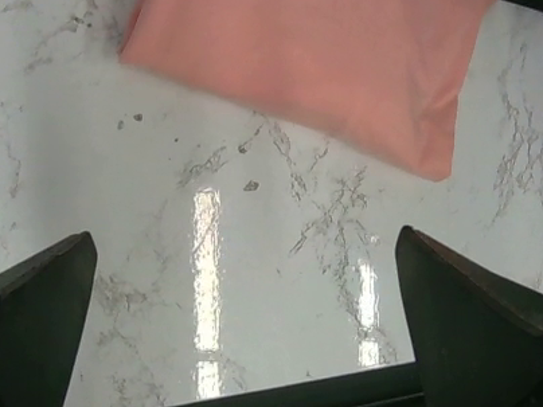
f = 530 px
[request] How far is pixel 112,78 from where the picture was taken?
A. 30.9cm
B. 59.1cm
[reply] A
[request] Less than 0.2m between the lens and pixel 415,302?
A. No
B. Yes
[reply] B
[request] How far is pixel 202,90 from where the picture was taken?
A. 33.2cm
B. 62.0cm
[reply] A
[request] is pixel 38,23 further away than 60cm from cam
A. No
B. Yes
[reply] A
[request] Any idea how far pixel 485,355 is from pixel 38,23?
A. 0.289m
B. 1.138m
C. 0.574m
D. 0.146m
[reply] A
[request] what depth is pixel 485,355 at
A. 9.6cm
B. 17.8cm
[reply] A
